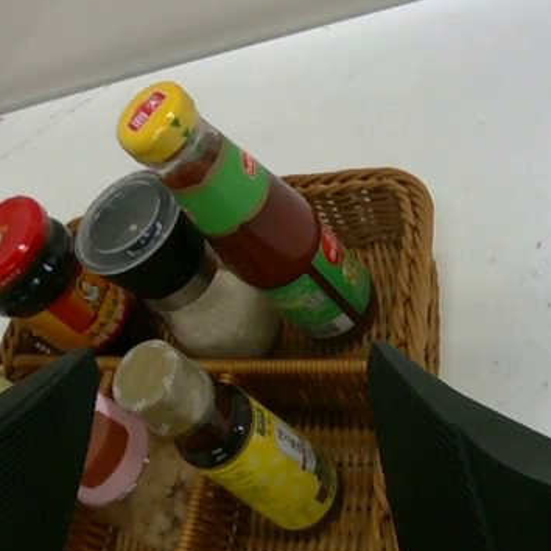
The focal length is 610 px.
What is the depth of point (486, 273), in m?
0.360
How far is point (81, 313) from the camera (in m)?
0.373
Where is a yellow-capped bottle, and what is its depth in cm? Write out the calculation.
Location: (260, 226)
Edge pixels: (215, 248), (282, 181)
Size in pixels = √((282 - 215)² + (248 - 181)²) = 95 px
True size ≈ 4.4 cm
Distance = focal length · true size / size in pixels = 610 · 4.4 / 95 = 28.3 cm
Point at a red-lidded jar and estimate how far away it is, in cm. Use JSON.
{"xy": [16, 262], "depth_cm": 33.1}
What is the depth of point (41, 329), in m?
0.373
